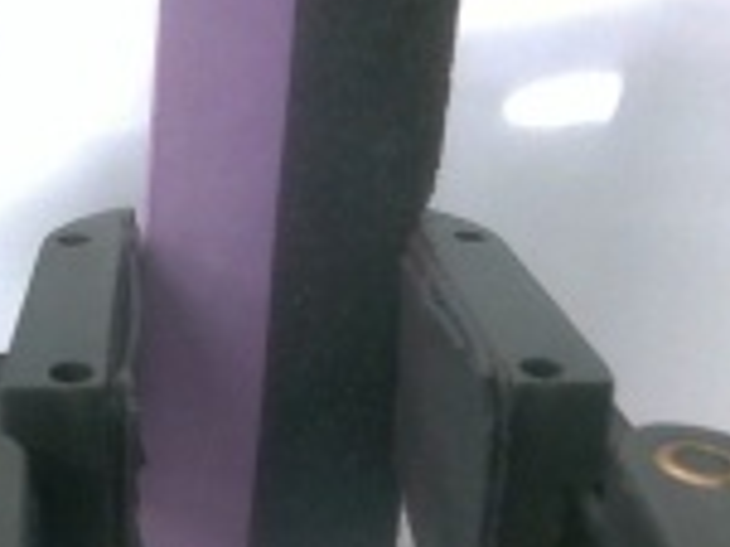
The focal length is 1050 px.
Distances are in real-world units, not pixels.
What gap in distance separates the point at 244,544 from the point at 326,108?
0.040 m

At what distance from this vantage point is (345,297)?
3.67 inches

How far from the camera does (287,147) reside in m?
0.090

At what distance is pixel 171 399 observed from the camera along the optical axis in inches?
3.65

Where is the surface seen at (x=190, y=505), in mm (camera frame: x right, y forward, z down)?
(-16, 94, 21)

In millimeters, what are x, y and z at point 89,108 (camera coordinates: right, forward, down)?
(-68, 254, -41)

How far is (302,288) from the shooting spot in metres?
0.092

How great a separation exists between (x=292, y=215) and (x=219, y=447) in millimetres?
22

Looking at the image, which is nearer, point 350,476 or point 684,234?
point 350,476

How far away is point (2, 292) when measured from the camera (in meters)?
0.270

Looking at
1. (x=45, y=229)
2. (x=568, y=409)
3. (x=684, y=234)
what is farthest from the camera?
(x=45, y=229)

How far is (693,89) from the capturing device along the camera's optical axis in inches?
6.57

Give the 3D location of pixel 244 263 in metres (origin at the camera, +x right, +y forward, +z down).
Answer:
(-0.011, 0.090, -0.001)

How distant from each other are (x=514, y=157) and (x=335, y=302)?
0.096 m

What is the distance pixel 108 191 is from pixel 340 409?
16.5 centimetres

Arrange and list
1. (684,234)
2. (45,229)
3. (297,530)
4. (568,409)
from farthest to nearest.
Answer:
(45,229)
(684,234)
(297,530)
(568,409)

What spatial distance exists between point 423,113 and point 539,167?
0.293ft

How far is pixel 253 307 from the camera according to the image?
0.091 meters

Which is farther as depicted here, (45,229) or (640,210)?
(45,229)

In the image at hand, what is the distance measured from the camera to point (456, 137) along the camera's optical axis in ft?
0.622

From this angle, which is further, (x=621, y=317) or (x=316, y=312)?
(x=621, y=317)

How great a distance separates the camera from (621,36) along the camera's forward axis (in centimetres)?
17.4

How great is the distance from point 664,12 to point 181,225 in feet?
0.353
